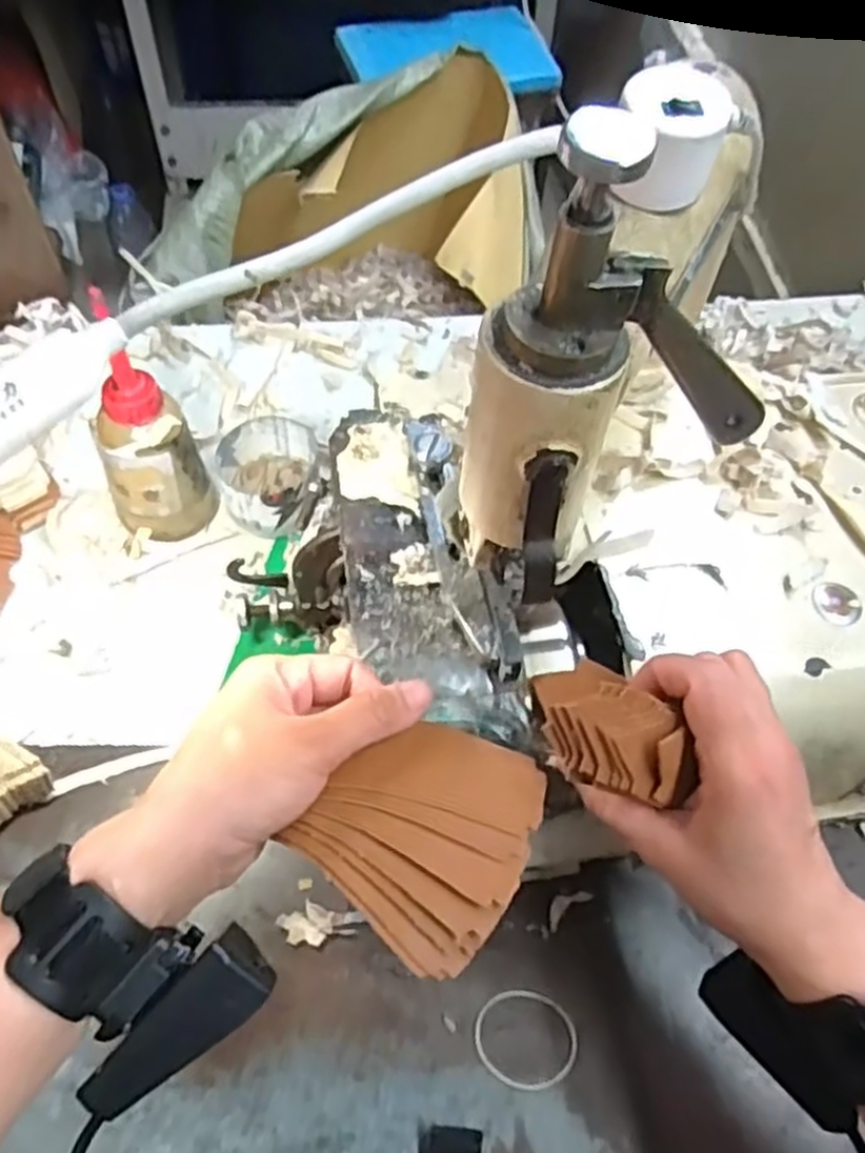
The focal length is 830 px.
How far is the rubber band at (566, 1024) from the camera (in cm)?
42.6
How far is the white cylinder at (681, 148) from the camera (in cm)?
30.4
